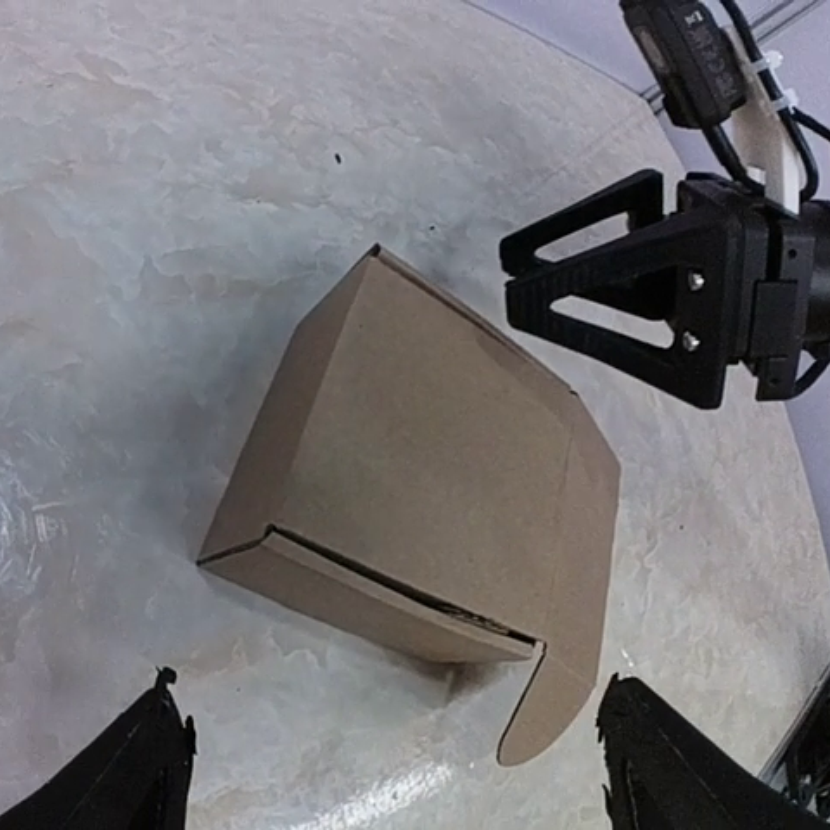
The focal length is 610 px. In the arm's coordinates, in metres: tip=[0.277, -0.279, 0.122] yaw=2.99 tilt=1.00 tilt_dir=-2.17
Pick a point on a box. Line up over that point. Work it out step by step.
Box: pixel (421, 500)
Going straight down, the gripper lands at: (198, 688)
Error right in the image ≈ 0.047 m
Error up in the image ≈ 0.058 m
Image right, in the arm's axes = (cos(yaw), sin(yaw)) = (cos(2.99), sin(2.99)) = (-0.989, 0.151)
Image up, in the arm's axes = (-sin(yaw), cos(yaw)) = (-0.151, -0.989)
Move = error right · image right + error up · image up = 0.047 · (-0.989, 0.151) + 0.058 · (-0.151, -0.989) = (-0.055, -0.050) m
New position = tip + move = (0.277, -0.279) + (-0.055, -0.050) = (0.222, -0.329) m
Distance to move = √((-0.055)² + (-0.050)²) = 0.074 m
Lined up to begin with (within 0.02 m)? 0.074 ≥ 0.02, so no
